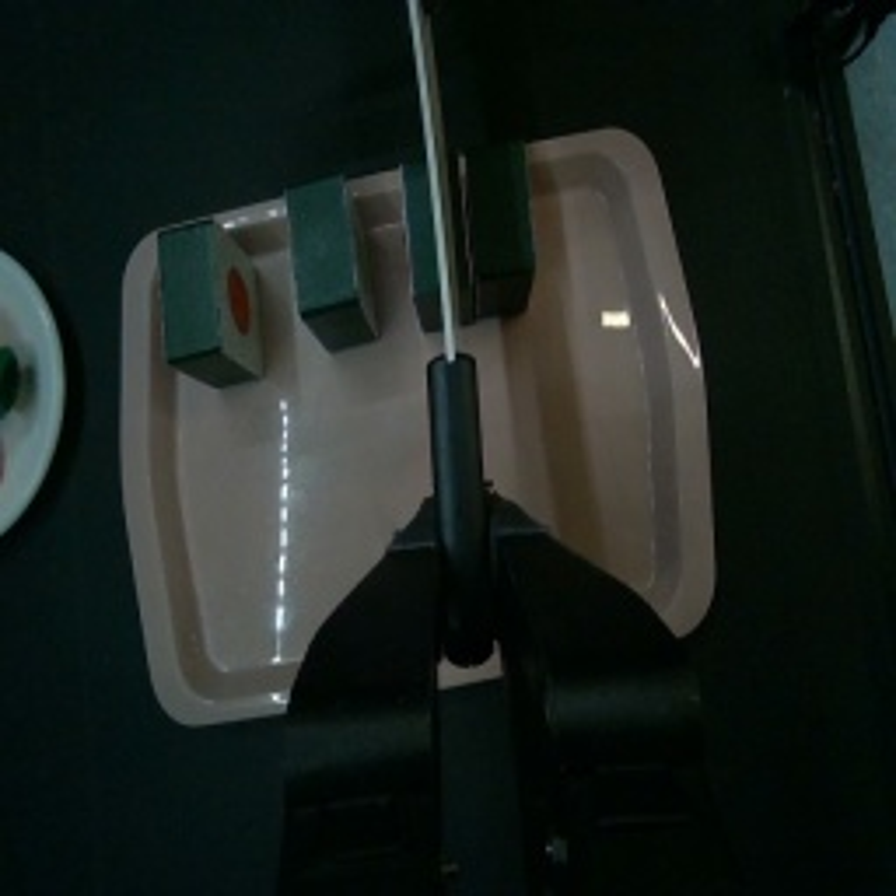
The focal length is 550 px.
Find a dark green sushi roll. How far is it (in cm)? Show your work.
Location: (344, 264)
Opposite edges: (295, 272), (363, 259)
Apparent span = √((363 - 295)² + (272 - 259)²) = 69 px
Real span ≈ 2.4 cm
Distance from the camera = focal length × real span / apparent span = 550 × 2.4 / 69 = 19.1 cm
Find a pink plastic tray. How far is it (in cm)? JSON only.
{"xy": [596, 526], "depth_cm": 20.8}
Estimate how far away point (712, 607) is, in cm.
20.6
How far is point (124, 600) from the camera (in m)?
0.220
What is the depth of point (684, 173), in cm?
21.2
